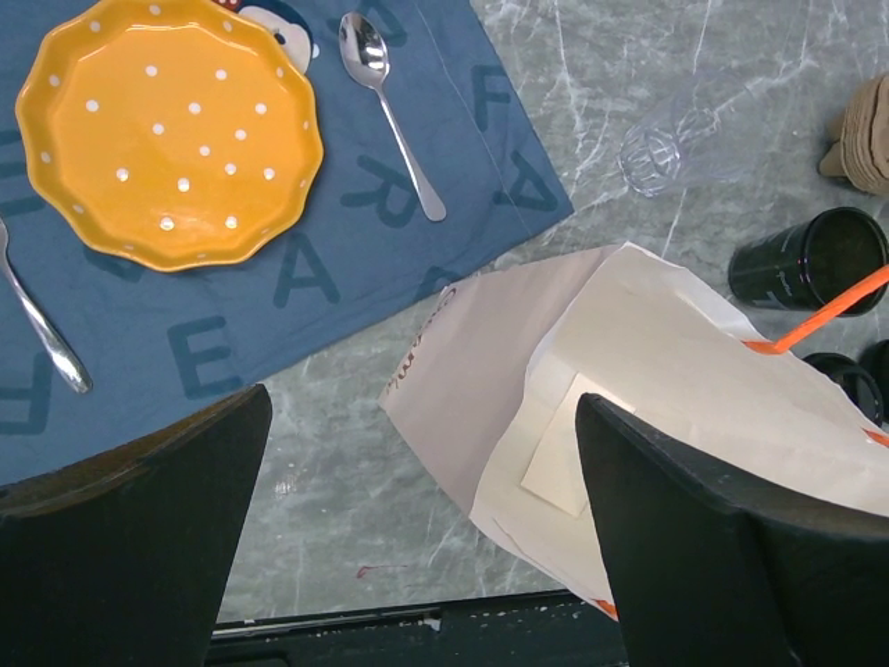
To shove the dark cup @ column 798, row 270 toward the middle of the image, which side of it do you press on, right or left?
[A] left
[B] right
[B]

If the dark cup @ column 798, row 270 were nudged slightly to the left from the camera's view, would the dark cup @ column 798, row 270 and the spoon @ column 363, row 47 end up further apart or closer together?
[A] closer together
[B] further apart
[A]

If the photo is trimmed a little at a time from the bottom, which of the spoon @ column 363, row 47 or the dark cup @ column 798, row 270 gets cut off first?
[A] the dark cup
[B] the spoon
[A]

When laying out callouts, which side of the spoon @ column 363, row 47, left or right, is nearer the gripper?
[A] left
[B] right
[B]

